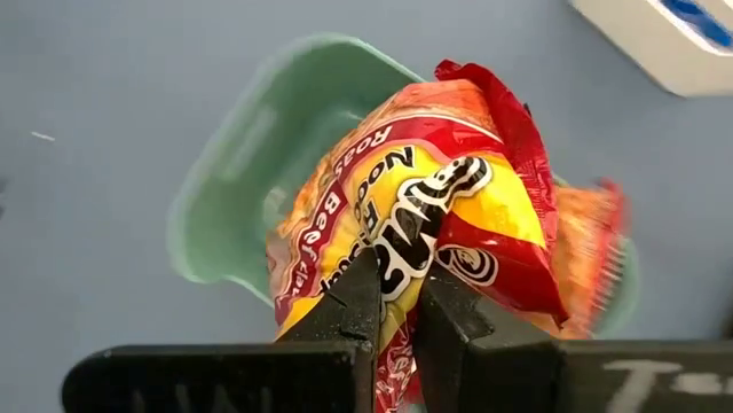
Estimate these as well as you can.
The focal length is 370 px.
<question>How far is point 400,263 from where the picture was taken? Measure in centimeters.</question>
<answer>8.4</answer>
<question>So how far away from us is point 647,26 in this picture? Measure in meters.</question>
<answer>0.213</answer>
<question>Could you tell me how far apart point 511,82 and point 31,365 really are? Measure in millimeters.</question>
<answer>402</answer>
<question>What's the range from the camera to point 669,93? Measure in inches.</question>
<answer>9.6</answer>
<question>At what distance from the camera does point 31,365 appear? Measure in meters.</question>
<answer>0.277</answer>
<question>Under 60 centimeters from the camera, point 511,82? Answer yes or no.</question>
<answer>Yes.</answer>
